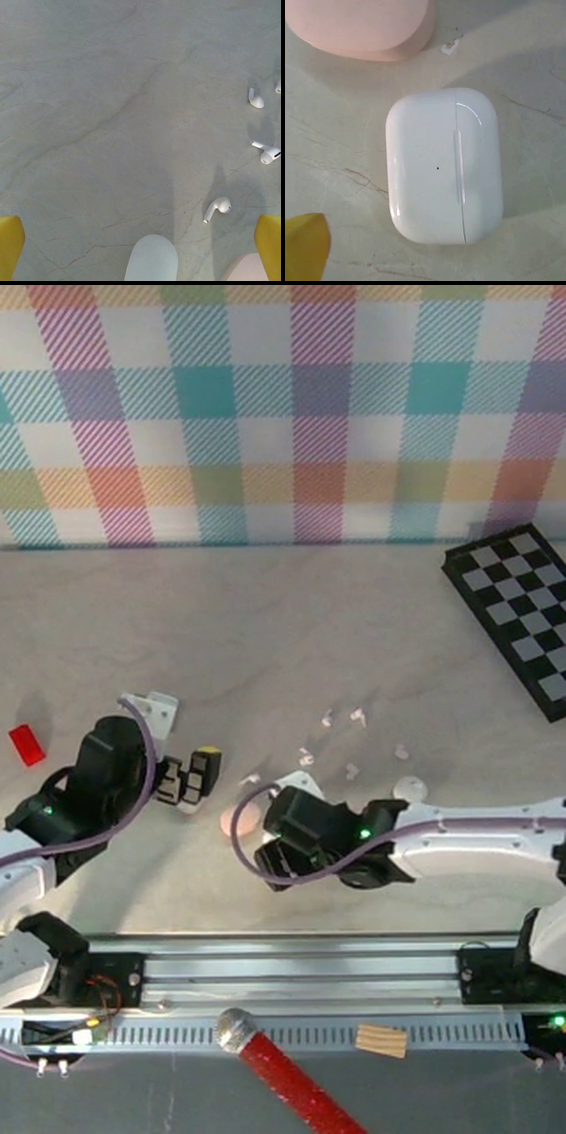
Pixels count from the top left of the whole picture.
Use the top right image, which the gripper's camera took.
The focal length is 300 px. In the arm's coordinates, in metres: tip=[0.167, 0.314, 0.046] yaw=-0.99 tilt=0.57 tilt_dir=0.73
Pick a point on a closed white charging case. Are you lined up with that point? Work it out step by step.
Closed white charging case: at (445, 164)
Going straight down, the gripper lands at: (467, 217)
Gap right in the picture ≈ -0.008 m
Gap up in the picture ≈ 0.019 m
Picture right, in the arm's axes = (cos(yaw), sin(yaw)) = (cos(-0.99), sin(-0.99)) = (0.549, -0.836)
Picture up, in the arm's axes = (-sin(yaw), cos(yaw)) = (0.836, 0.549)
Move = gap right × picture right + gap up × picture up = -0.008 × (0.549, -0.836) + 0.019 × (0.836, 0.549) = (0.011, 0.017) m
Target = tip + move = (0.167, 0.314) + (0.011, 0.017) = (0.178, 0.331) m
Length of the move = √(0.011² + 0.017²) = 0.02025 m
Lined up (within 0.02 m)? 0.02025 ≥ 0.02, so no
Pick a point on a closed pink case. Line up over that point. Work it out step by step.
Closed pink case: at (356, 2)
Going straight down, the gripper lands at: (467, 217)
Gap right in the picture ≈ -0.041 m
Gap up in the picture ≈ 0.080 m
Picture right, in the arm's axes = (cos(yaw), sin(yaw)) = (cos(-0.99), sin(-0.99)) = (0.549, -0.836)
Picture up, in the arm's axes = (-sin(yaw), cos(yaw)) = (0.836, 0.549)
Move = gap right × picture right + gap up × picture up = -0.041 × (0.549, -0.836) + 0.080 × (0.836, 0.549) = (0.044, 0.078) m
Target = tip + move = (0.167, 0.314) + (0.044, 0.078) = (0.211, 0.392) m
Length of the move = √(0.044² + 0.078²) = 0.090 m
Lined up before moving (within 0.02 m)? 0.090 ≥ 0.02, so no
